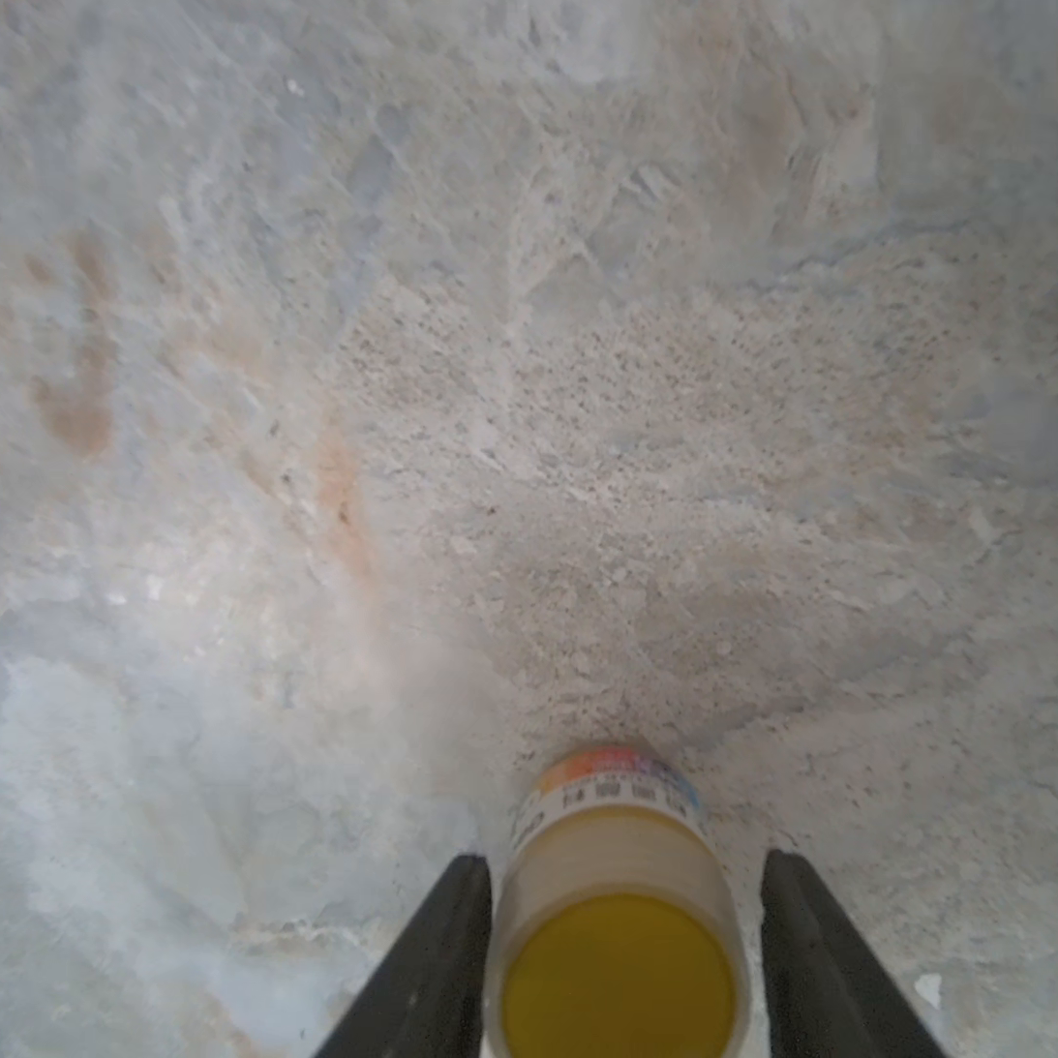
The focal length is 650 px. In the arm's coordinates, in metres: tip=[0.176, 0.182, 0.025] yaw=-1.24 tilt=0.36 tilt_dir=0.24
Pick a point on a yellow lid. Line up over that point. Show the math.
Yellow lid: at (619, 913)
Where the gripper would land: (630, 879)
Gap right in the image ≈ -0.003 m
Gap up in the image ≈ 0.007 m, ignoring height (the point only appears below the landing spot because of the viewpoint)
Image right, in the arm's axes = (cos(yaw), sin(yaw)) = (cos(-1.24), sin(-1.24)) = (0.325, -0.946)
Image up, in the arm's axes = (-sin(yaw), cos(yaw)) = (0.946, 0.325)
Move = gap right × image right + gap up × image up = -0.003 × (0.325, -0.946) + 0.007 × (0.946, 0.325) = (0.006, 0.005) m
Goal = tip + move = (0.176, 0.182) + (0.006, 0.005) = (0.182, 0.187) m
Distance to move = √(0.006² + 0.005²) = 0.008 m
Already lined up (within 0.02 m)? 0.008 < 0.02, so yes
